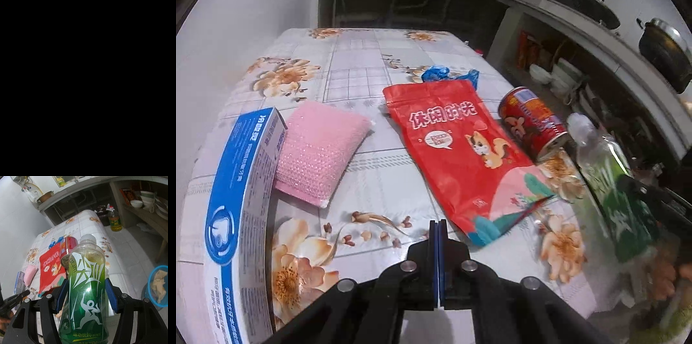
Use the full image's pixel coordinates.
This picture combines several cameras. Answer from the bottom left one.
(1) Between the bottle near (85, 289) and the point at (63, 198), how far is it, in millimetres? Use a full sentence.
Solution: The distance of the point at (63, 198) from the bottle near (85, 289) is about 1207 millimetres.
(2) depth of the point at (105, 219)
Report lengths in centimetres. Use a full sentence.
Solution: Seen from the camera, the point at (105, 219) lies at a depth of 101.2 centimetres.
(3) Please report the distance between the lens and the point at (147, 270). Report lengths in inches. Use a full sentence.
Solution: Seen from the camera, the point at (147, 270) lies at a depth of 20.3 inches.
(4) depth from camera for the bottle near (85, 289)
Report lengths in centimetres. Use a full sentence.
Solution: In camera coordinates, the bottle near (85, 289) has a depth of 9.1 centimetres.
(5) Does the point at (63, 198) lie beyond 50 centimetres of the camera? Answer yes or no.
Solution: Yes.
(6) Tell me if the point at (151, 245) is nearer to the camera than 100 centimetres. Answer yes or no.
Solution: Yes.
